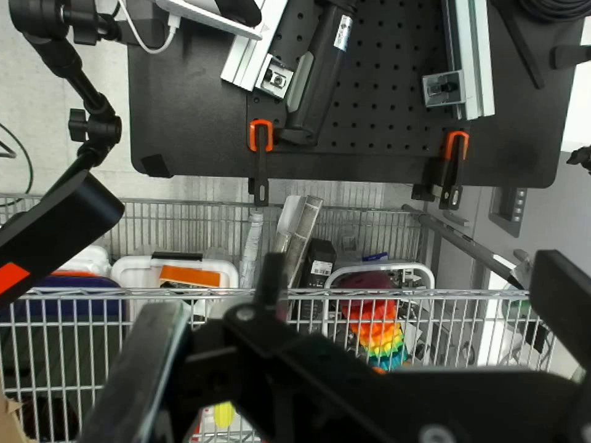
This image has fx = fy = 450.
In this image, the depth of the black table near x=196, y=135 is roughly 23.8 in.
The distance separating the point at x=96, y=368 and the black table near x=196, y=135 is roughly 25.7 in.
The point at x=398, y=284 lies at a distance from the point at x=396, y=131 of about 28.0 in.
